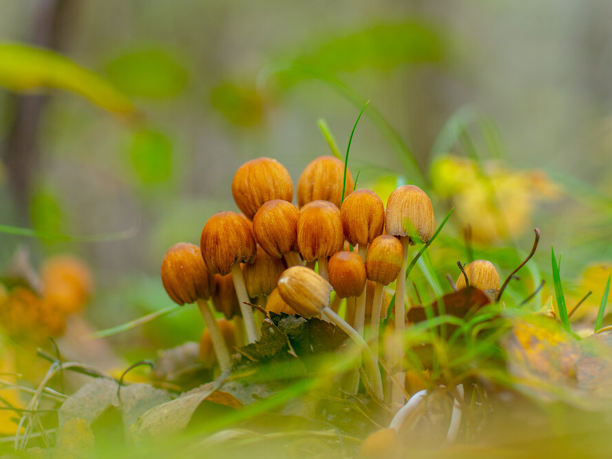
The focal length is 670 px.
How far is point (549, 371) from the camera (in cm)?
14.1
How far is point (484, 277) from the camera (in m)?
0.168
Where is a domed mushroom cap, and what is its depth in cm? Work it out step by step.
Position in the image: (227, 242)
Edges: (217, 273), (235, 213)
Size in the image = sqrt((235 - 217)^2 + (273 - 213)^2) = 63 px
Physical size: about 1.6 cm
Distance = focal length * physical size / size in the image = 670 * 1.6 / 63 = 17.0 cm
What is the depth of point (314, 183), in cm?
18.4
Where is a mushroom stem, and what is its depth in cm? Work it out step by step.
Position in the image: (399, 328)
Edges: (396, 403), (404, 235)
Size in the image = sqrt((404 - 396)^2 + (403 - 235)^2) = 168 px
Physical size: about 4.0 cm
Distance = focal length * physical size / size in the image = 670 * 4.0 / 168 = 16.0 cm
